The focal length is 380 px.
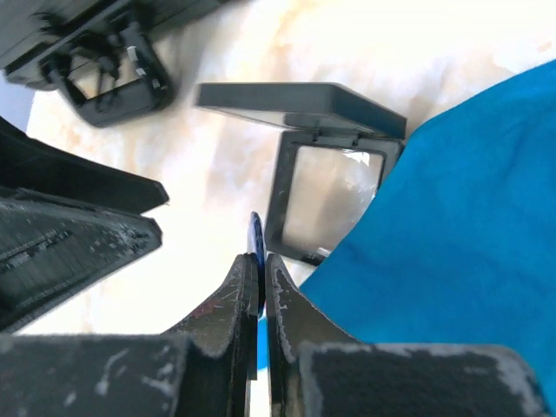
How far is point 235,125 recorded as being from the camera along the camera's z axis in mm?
248

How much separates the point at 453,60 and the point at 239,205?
0.469ft

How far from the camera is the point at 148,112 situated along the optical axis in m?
0.294

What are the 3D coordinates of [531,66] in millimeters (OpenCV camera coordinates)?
(101, -57, 150)

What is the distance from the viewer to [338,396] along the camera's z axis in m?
0.030

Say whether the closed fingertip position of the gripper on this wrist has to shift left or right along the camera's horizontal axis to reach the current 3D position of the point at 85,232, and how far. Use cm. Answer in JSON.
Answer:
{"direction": "left", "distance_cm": 7.1}

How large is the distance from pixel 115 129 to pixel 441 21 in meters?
0.279

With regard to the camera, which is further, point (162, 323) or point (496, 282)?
point (162, 323)

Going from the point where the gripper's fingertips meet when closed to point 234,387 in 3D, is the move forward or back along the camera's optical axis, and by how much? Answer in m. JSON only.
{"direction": "back", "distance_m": 0.096}

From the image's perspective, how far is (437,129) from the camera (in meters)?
0.164

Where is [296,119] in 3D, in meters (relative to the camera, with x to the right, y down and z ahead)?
(0.008, -0.037, 0.156)

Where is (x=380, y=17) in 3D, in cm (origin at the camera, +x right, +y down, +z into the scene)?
(5.1, -9.6, 18.9)

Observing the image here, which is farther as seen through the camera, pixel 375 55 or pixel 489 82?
pixel 375 55

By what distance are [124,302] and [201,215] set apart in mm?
123

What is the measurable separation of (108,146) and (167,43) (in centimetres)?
11.3

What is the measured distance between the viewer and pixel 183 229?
0.907 ft

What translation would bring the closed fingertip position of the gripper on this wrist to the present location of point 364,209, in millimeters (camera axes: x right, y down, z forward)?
(49, -21, 40)

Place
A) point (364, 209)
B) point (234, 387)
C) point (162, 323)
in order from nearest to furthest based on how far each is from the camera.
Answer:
point (234, 387), point (364, 209), point (162, 323)

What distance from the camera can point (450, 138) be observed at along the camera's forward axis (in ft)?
0.527

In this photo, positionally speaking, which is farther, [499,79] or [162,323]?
[162,323]

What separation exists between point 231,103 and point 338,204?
81 mm

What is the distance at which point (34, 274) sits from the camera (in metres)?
0.149

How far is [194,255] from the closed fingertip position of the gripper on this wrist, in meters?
0.132

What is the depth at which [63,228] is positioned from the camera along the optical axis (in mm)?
146

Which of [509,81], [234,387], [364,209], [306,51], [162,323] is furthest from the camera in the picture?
[162,323]

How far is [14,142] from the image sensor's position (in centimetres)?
18.5

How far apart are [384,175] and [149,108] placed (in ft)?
0.634
